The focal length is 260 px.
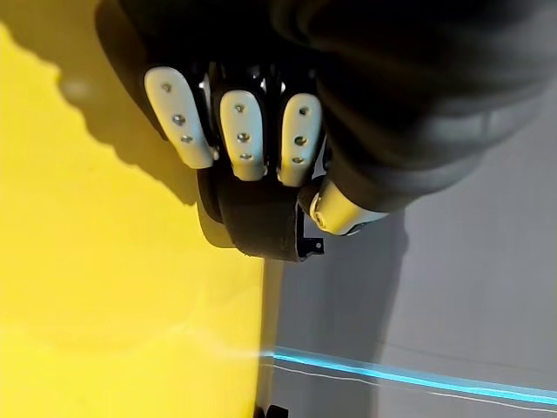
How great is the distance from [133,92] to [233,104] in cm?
4.4

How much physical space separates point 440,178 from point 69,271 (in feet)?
0.364

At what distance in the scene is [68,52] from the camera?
7.8cm

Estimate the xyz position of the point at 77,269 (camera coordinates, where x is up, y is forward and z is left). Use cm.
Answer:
(-1.7, 8.6, 6.7)

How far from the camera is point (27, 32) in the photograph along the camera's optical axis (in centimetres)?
6.9

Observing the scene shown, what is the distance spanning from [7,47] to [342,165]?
0.305 ft

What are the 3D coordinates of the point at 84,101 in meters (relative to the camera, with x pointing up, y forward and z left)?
(0.037, 0.084, 0.064)

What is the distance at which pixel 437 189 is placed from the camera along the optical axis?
0.068 meters

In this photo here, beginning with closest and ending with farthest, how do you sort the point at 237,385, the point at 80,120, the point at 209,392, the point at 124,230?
the point at 80,120, the point at 124,230, the point at 209,392, the point at 237,385

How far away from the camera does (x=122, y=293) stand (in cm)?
7.3

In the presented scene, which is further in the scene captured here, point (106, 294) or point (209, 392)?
point (209, 392)

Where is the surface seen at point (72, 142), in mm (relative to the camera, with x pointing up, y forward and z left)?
(23, 82, 66)

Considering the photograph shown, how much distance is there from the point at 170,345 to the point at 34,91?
89 mm

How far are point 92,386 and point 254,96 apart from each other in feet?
0.405

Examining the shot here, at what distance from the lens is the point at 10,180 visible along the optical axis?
68 millimetres

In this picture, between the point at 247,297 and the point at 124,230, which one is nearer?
the point at 124,230

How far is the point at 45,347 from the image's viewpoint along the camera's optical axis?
0.090 metres

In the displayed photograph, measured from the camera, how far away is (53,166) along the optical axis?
0.078 meters

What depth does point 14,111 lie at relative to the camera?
0.068 metres

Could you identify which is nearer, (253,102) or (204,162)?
(253,102)

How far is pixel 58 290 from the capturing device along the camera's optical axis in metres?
0.080

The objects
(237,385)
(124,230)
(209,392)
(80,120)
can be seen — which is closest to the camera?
(80,120)

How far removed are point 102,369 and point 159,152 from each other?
9.7 centimetres
